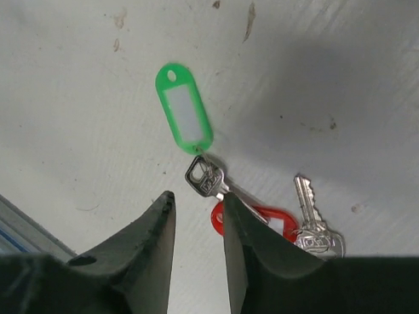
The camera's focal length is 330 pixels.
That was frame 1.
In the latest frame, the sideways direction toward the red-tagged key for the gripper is right.
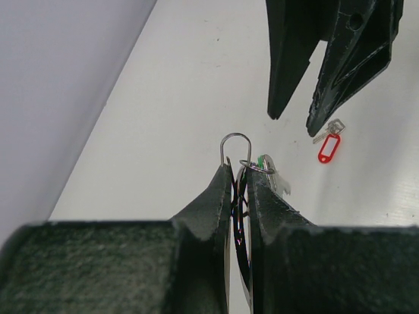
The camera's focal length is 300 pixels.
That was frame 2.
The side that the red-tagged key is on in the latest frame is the right.
